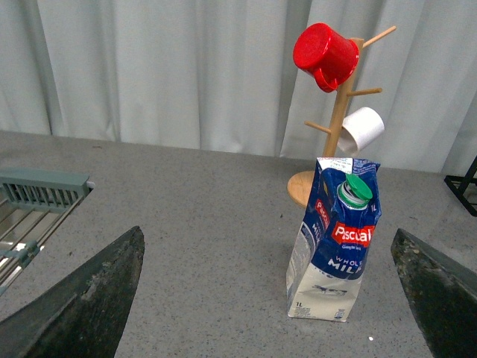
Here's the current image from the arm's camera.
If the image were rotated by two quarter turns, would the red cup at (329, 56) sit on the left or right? left
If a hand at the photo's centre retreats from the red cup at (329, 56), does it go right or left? left
